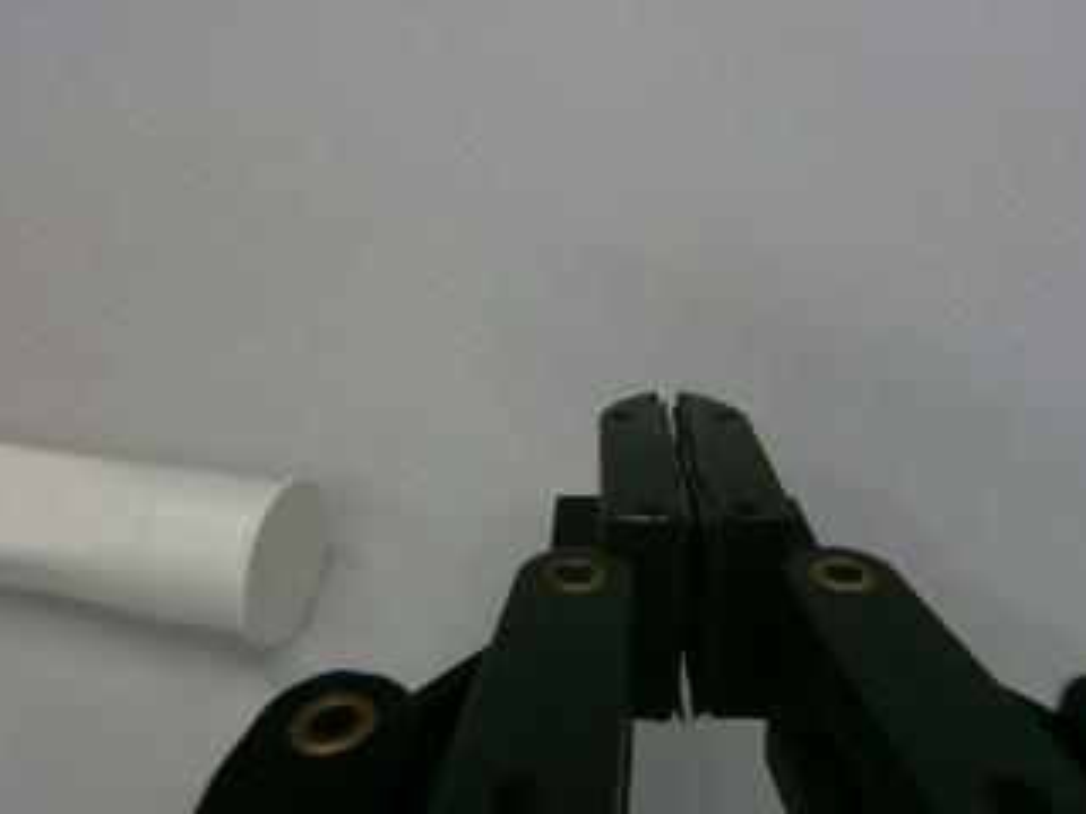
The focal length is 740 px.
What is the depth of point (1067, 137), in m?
0.205
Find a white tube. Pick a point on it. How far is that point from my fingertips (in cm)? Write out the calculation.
Where the fingertips would meet: pixel (661, 449), depth ≈ 11.2 cm
White tube: pixel (103, 537), depth ≈ 10.9 cm
Ahead = object depth − fingertip depth = 10.9 − 11.2 = -0.3 cm
Right of the fingertips ≈ -8.3 cm
Down from the fingertips ≈ 1.3 cm
Distance = √(ahead² + right² + down²) = √((-0.3)² + (-8.3)² + 1.3²) = 8.4 cm
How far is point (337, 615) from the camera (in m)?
0.124
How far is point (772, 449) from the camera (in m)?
0.145
